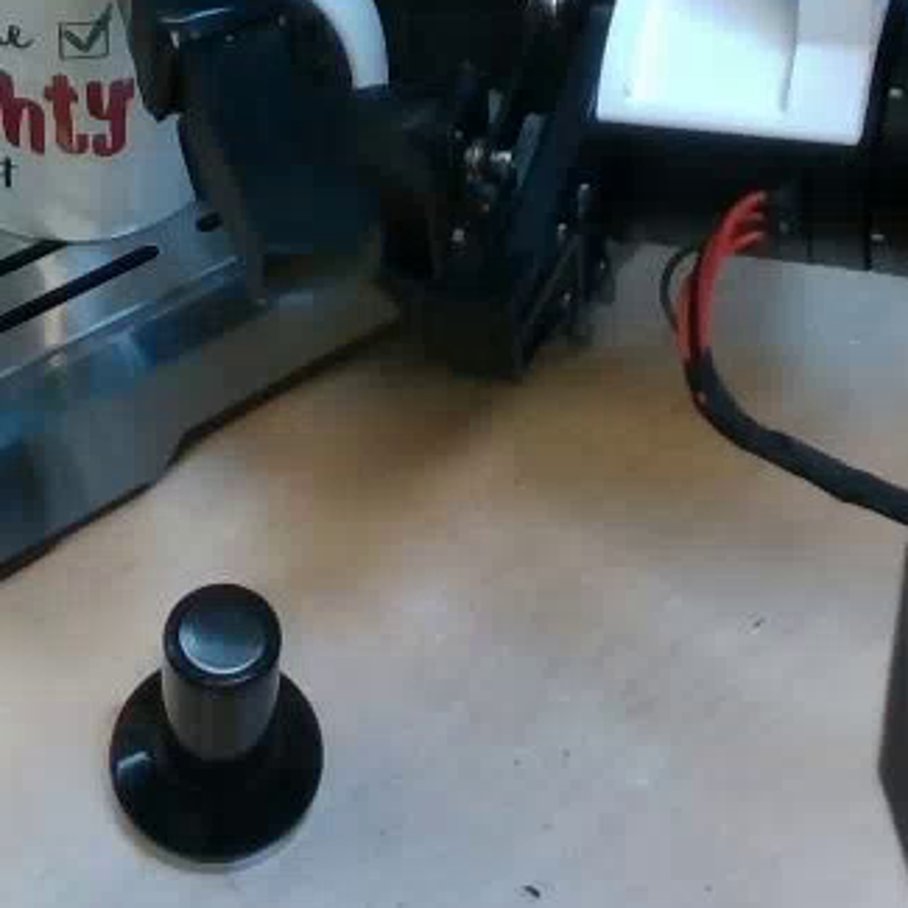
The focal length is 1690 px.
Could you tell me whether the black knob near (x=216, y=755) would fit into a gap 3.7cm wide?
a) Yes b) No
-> b
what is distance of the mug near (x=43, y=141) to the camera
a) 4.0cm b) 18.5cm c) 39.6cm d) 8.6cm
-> c
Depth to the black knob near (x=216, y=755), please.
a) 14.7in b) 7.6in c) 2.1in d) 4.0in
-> a
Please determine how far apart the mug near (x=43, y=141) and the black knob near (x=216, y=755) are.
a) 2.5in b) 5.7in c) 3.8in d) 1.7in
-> b
